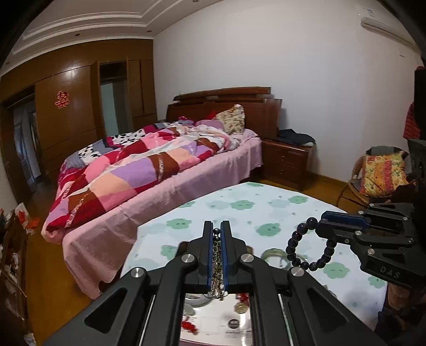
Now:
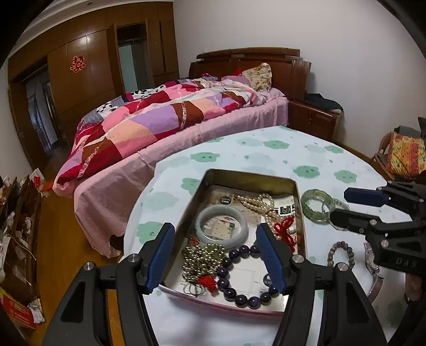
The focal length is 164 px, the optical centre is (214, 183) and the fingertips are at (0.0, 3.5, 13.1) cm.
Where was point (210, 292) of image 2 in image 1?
[192, 332]
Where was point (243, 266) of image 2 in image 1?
[211, 315]
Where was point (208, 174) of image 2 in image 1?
[181, 245]
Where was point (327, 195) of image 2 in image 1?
[283, 252]
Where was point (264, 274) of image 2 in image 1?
[229, 320]
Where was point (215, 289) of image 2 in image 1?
[195, 330]
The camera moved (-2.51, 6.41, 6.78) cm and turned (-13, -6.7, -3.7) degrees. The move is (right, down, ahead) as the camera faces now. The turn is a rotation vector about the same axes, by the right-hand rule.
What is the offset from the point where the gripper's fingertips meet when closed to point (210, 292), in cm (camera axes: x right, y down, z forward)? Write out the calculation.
Same point in image 1: (192, 332)
Lens distortion: too large to triangulate
Depth ~ 15.0 cm
Right of the camera ~ -0.4 cm
Down from the camera ~ 11.9 cm
From the fingertips = (right, down, depth) - fingertips = (-0.4, 11.9, 15.0) - (0.0, 3.5, 13.1) = (-0.4, 8.4, 1.9) cm
Is that point where the fingertips would close? no
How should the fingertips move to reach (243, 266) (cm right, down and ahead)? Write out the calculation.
Same point in image 1: (211, 315)
Lens distortion: too large to triangulate
Depth ~ 18.1 cm
Right of the camera ~ 3.5 cm
Down from the camera ~ 10.1 cm
From the fingertips = (right, down, depth) - fingertips = (3.5, 10.1, 18.1) - (0.0, 3.5, 13.1) = (3.5, 6.6, 5.0) cm
Is that point where the fingertips would close? no
